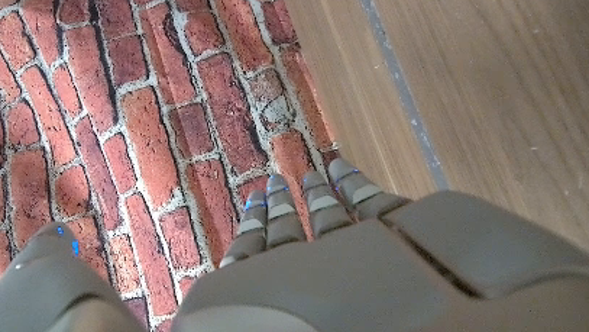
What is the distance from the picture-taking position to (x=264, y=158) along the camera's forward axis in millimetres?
506

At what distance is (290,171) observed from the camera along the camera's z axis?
1.669ft

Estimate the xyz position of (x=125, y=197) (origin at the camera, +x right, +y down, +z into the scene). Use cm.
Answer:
(-28.1, 4.9, 49.0)

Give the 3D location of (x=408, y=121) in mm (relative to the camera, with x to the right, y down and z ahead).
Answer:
(92, -34, 296)

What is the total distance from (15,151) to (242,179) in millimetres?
447

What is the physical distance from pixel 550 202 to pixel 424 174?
117 millimetres

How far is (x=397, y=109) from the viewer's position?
0.309 m

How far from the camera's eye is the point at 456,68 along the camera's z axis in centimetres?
21.8

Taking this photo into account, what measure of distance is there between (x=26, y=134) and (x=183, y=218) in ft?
1.253

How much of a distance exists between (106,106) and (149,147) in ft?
0.340

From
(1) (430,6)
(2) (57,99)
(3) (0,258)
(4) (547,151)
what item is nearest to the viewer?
(4) (547,151)

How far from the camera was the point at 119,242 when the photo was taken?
0.505 meters

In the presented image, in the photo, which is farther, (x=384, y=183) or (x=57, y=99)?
(x=57, y=99)

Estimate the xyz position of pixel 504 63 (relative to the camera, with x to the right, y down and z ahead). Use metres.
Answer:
(0.101, -0.047, 0.185)

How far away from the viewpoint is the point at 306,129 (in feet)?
1.761

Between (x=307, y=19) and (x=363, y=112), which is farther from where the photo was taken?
(x=307, y=19)

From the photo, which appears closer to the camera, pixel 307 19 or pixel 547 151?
pixel 547 151

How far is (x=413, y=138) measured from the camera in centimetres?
30.0

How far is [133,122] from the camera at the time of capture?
1.573ft

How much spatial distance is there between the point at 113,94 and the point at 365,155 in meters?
0.400

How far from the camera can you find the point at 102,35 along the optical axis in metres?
0.515

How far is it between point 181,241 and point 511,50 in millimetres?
418

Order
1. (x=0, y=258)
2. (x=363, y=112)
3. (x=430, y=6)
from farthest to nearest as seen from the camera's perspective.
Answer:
(x=0, y=258), (x=363, y=112), (x=430, y=6)
